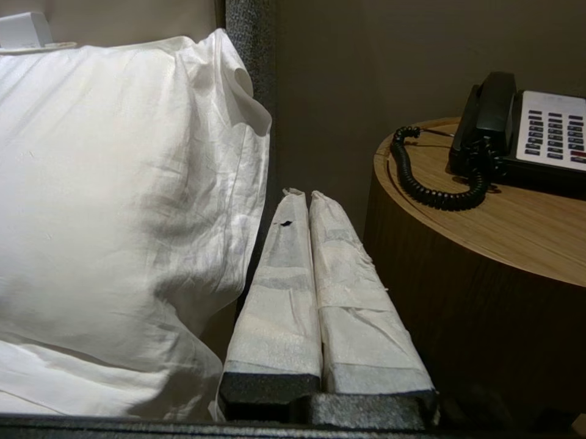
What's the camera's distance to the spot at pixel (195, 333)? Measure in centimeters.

Around 36.7 cm

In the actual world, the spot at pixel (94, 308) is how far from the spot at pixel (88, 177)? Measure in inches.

Around 4.3 in

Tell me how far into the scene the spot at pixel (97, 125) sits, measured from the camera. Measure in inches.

Around 14.0 in

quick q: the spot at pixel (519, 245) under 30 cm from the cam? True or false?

False

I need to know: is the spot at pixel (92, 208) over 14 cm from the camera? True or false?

True

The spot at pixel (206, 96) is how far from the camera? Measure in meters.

Around 0.453 m

